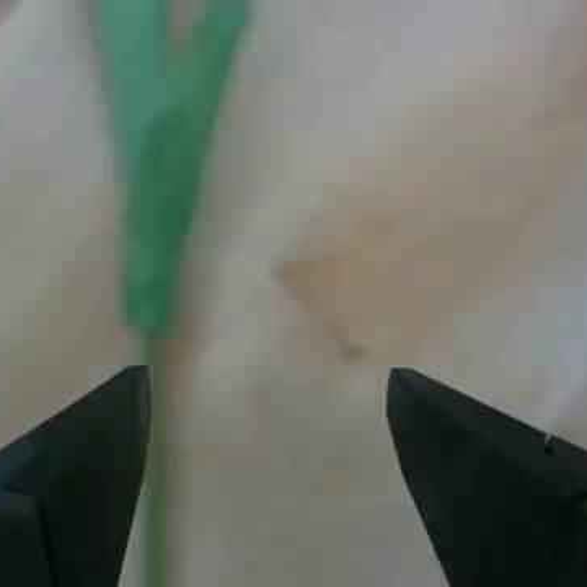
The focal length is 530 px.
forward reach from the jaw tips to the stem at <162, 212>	4 cm.
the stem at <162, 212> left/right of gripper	Left.
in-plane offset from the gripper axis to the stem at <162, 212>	3 cm to the left, 3 cm up.
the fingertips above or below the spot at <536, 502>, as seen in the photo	Above.
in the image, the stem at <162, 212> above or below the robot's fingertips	Above.
